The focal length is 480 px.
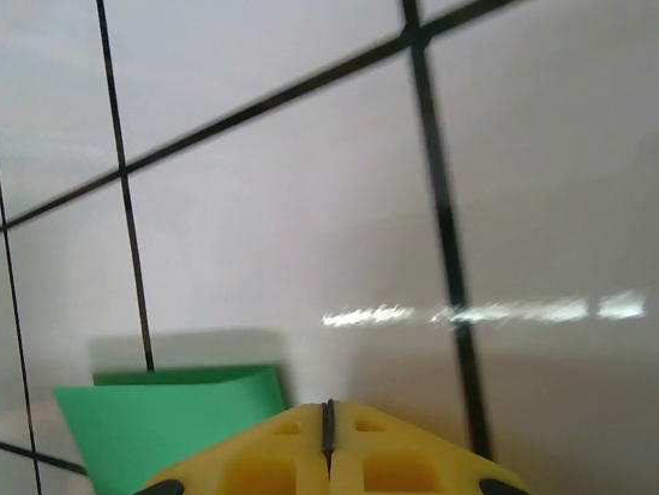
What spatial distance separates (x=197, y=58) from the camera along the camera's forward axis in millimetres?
121

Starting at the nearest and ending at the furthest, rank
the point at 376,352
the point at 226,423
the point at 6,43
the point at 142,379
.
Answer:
the point at 376,352 → the point at 226,423 → the point at 142,379 → the point at 6,43

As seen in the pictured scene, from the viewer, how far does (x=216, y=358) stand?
12.3 cm

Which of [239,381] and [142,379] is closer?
[239,381]

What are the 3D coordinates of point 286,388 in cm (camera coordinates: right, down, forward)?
(-1.0, 3.3, 10.9)

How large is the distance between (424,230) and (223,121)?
5.9 cm

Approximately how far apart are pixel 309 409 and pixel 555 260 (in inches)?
1.91

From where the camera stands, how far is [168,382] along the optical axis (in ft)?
0.45

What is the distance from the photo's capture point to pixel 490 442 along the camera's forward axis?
82 millimetres

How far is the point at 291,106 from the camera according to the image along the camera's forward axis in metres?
0.10

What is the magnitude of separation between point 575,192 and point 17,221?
209 mm

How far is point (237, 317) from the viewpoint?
0.12 meters

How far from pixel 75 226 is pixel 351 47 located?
122 mm

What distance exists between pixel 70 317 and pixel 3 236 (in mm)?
68

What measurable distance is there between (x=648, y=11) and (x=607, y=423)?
59 mm

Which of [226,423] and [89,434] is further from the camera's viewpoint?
[89,434]

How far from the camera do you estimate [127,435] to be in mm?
148

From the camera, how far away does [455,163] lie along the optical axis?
8.3 centimetres

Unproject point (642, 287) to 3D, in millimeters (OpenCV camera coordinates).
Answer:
(45, 6, 68)

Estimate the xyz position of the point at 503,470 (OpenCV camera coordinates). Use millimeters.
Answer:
(24, 31, 65)

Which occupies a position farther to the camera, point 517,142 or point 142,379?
point 142,379

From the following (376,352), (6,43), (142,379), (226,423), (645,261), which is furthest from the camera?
(6,43)

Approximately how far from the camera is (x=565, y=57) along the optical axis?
7.2 centimetres
